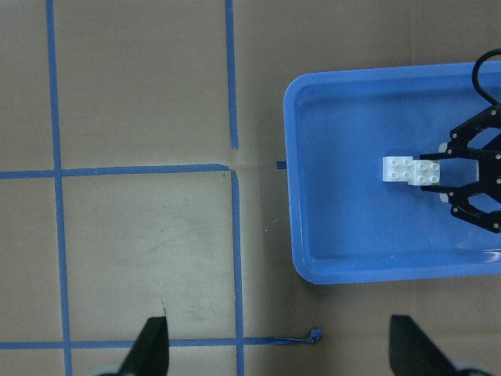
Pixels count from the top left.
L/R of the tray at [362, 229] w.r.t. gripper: right
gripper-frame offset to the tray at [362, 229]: 136 mm right / 30 mm down / 325 mm forward
